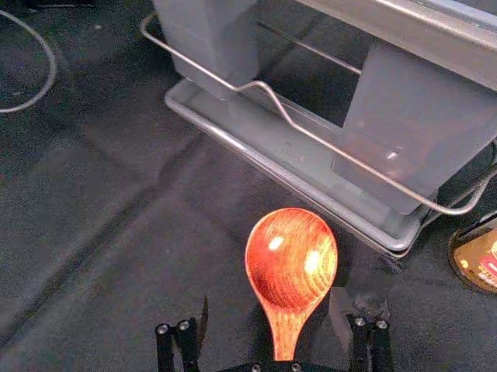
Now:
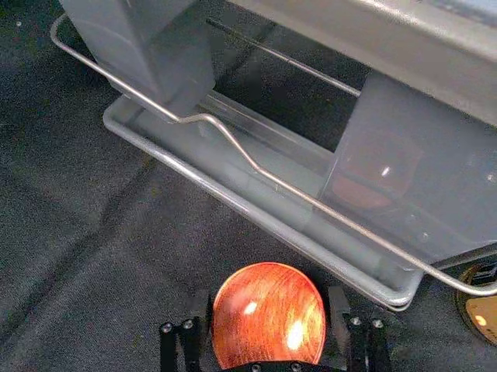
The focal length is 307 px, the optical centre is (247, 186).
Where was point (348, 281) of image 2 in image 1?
[357, 231]
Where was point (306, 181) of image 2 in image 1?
[327, 155]
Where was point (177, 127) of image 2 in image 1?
[223, 108]
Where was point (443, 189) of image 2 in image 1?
[420, 128]
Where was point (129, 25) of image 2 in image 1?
[209, 19]
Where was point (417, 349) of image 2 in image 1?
[411, 290]
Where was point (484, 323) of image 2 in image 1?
[466, 265]
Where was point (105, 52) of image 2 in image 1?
[182, 41]
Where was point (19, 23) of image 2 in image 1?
[98, 26]
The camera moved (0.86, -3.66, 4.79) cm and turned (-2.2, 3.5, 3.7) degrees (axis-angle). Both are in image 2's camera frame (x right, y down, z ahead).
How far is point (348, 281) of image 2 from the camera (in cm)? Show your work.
In image 1: (357, 231)
Lens distortion: small
Corrected for the turn = (357, 231) rotated by (2.2, -3.5, -3.7) degrees = (338, 212)
Parallax in y = 212 - 281 = -69 px
Pixels from centre = 212 - 186 = 26 px
Depth = (focal length * move down - pixels from centre * move ahead) / parallax = (307 * (-3.66) - 26 * 4.79) / (-69) = (-1123.62 - 124.54) / (-69) = -1248.16 / (-69) = 18.1 cm
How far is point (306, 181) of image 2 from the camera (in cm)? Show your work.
In image 1: (327, 155)
Lens distortion: small
Corrected for the turn = (327, 155) rotated by (2.2, -3.5, -3.7) degrees = (305, 139)
Parallax in y = 139 - 181 = -42 px
Pixels from centre = 139 - 186 = -47 px
Depth = (focal length * move down - pixels from centre * move ahead) / parallax = (307 * (-3.66) - (-47) * 4.79) / (-42) = (-1123.62 - (-225.13)) / (-42) = -898.49 / (-42) = 21.4 cm
